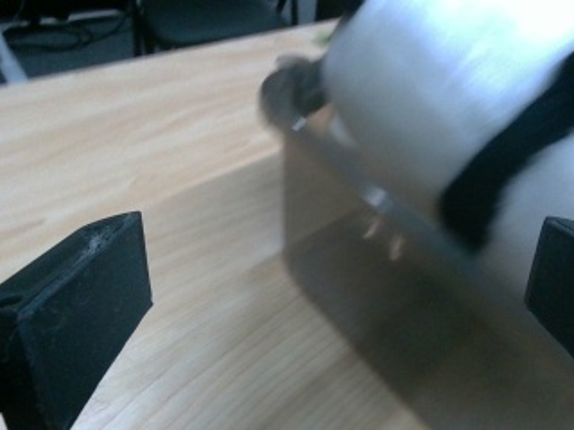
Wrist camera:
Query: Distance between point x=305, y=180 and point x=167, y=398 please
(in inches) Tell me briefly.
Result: The straight-line distance between point x=305, y=180 and point x=167, y=398 is 7.8 inches.
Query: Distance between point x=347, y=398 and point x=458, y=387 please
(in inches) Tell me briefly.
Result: The straight-line distance between point x=347, y=398 and point x=458, y=387 is 2.7 inches.
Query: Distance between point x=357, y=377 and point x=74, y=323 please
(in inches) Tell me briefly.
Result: The straight-line distance between point x=357, y=377 and point x=74, y=323 is 7.5 inches.
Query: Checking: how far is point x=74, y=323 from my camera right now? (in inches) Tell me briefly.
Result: Relative to the camera, point x=74, y=323 sits at a depth of 2.6 inches.
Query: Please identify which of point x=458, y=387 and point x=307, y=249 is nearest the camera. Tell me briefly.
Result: Weighing point x=458, y=387 against point x=307, y=249 for camera distance, the nearer is point x=458, y=387.
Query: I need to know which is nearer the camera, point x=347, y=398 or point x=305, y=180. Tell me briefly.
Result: Comparing point x=347, y=398 and point x=305, y=180, the smaller distance from the camera belongs to point x=347, y=398.
